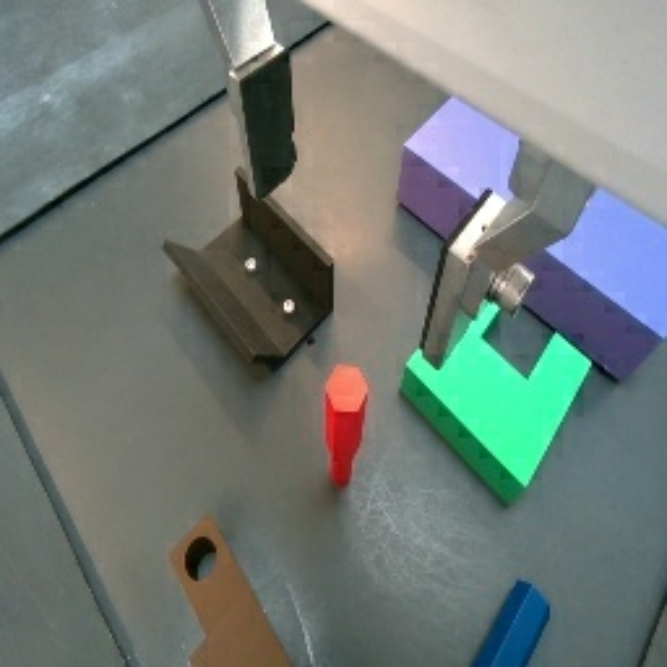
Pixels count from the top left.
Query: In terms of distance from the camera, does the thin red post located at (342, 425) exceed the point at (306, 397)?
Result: No.
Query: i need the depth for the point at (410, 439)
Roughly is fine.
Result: 31 cm.
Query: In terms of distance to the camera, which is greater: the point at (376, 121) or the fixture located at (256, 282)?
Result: The point at (376, 121).
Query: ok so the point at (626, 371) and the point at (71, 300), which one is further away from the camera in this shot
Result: The point at (71, 300).
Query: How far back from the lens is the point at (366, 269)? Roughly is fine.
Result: 38 cm.
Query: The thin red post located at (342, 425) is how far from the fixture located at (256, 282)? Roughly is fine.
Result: 17 cm.
